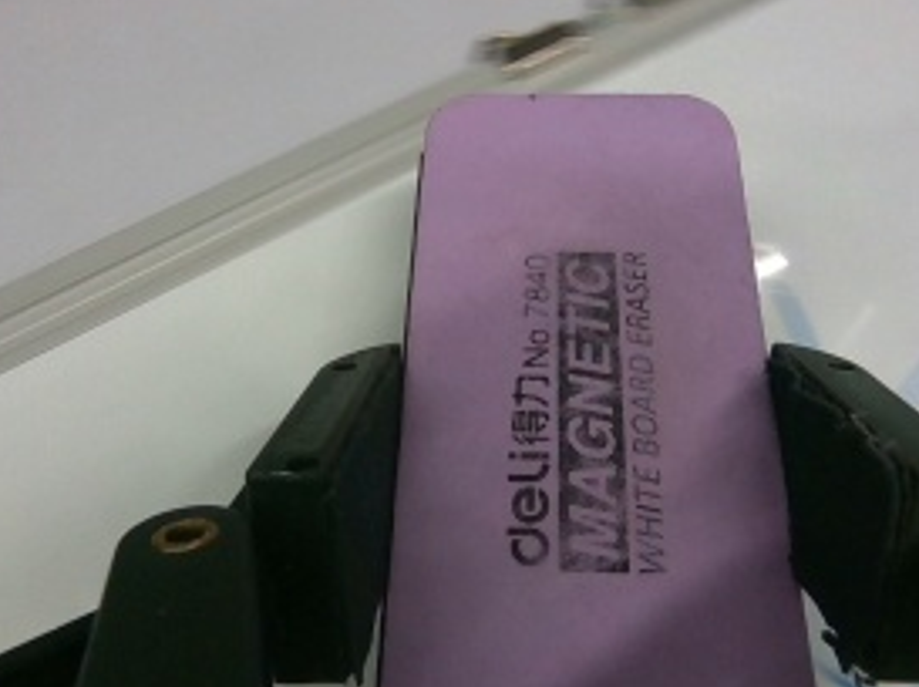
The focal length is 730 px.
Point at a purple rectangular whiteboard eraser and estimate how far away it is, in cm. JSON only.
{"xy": [597, 638], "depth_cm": 7.8}
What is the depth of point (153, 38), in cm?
18.2
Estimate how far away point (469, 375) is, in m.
0.090
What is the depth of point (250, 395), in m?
0.133
